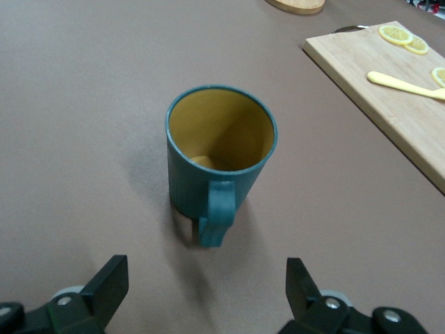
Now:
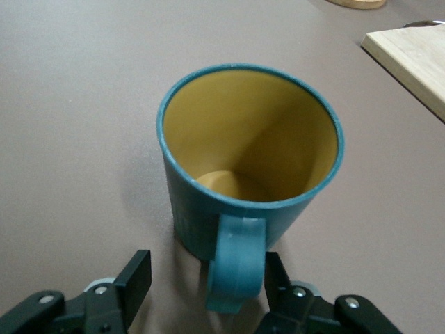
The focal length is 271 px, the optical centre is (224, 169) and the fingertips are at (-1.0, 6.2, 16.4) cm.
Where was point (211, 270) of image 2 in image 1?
[201, 223]
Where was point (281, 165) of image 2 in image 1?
[242, 149]
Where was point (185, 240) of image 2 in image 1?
[181, 206]
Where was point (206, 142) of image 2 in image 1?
[192, 136]
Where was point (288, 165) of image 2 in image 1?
[247, 149]
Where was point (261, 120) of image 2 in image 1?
[227, 120]
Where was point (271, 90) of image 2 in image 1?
[232, 101]
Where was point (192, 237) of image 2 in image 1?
[188, 201]
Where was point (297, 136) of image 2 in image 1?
[251, 130]
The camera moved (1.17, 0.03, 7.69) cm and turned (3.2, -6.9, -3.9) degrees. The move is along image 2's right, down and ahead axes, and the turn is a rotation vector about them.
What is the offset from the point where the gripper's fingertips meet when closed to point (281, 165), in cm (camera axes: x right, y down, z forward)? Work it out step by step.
Same point in image 1: (242, 149)
Lens distortion: small
Corrected for the turn = (242, 149) rotated by (-3.2, 6.9, 3.9) degrees = (276, 166)
Disparity in x = 276 − 281 = -5 px, too small to triangulate
Estimated depth ≈ 17.6 cm
Right of the camera = (x − centre x) × depth ÷ focal length = (281 − 224) × 17.6 ÷ 271 = 3.7 cm
Down from the camera = (y − centre y) × depth ÷ focal length = (165 − 169) × 17.6 ÷ 271 = -0.3 cm
Offset = (right, down, depth) − fingertips = (3.7, -0.3, 17.6) − (-1.0, 6.2, 16.4) = (4.7, -6.5, 1.2) cm
Between the fingers? no
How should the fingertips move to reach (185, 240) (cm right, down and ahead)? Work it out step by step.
Same point in image 1: (181, 206)
Lens distortion: small
Corrected for the turn = (181, 206) rotated by (-3.2, 6.9, 3.9) degrees = (211, 219)
Disparity in x = 211 − 185 = 26 px
Pixels from centre = 211 − 224 = -13 px
Depth = (focal length × move right − pixels from centre × move ahead) ÷ disparity = (271 × 1.17 − (-13) × 7.69) ÷ 26 = (317.07 − (-99.97)) ÷ 26 = 417.04 ÷ 26 = 16.0 cm
Right of the camera = (x − centre x) × depth ÷ focal length = (185 − 224) × 16.0 ÷ 271 = -2.3 cm
Down from the camera = (y − centre y) × depth ÷ focal length = (240 − 169) × 16.0 ÷ 271 = 4.2 cm
Offset = (right, down, depth) − fingertips = (-2.3, 4.2, 16.0) − (-1.0, 6.2, 16.4) = (-1.3, -2.0, -0.4) cm
Between the fingers? no
